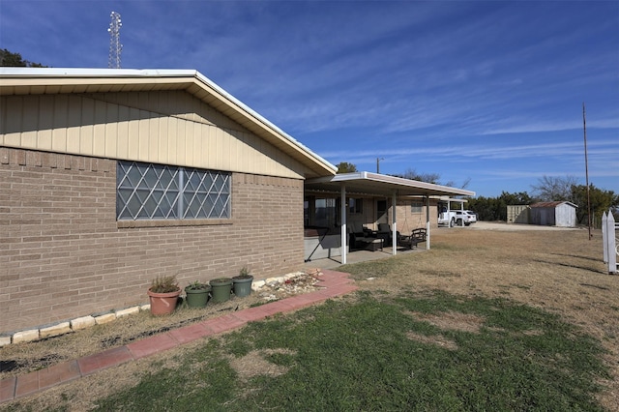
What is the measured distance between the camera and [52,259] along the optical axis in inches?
183

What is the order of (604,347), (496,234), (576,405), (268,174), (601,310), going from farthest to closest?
(496,234) → (268,174) → (601,310) → (604,347) → (576,405)

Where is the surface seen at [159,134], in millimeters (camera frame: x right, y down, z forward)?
(-2658, -1257, 5797)

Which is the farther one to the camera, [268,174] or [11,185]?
[268,174]

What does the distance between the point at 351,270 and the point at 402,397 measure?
6375mm

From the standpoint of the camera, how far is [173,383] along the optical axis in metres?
3.31

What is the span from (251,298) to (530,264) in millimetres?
9107

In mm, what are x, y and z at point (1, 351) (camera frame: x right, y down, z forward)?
(-3779, 1786, 4023)

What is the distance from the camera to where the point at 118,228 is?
530 centimetres

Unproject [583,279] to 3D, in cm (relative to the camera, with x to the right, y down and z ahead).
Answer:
(677, 183, 809)

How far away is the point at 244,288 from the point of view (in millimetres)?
6488

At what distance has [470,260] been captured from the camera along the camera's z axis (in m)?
11.4

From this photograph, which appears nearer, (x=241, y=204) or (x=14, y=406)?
(x=14, y=406)

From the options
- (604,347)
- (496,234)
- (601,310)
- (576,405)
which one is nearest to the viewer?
(576,405)

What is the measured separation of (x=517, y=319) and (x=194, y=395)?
484 centimetres

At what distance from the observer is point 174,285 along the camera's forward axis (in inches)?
223

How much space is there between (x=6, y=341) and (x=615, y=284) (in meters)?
11.4

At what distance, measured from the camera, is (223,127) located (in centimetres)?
686

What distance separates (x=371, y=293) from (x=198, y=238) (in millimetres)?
3686

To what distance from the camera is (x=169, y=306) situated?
17.6 ft

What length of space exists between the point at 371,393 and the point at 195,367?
1930 mm

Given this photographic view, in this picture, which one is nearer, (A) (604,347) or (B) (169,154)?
(A) (604,347)

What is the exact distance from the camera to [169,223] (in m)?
5.94
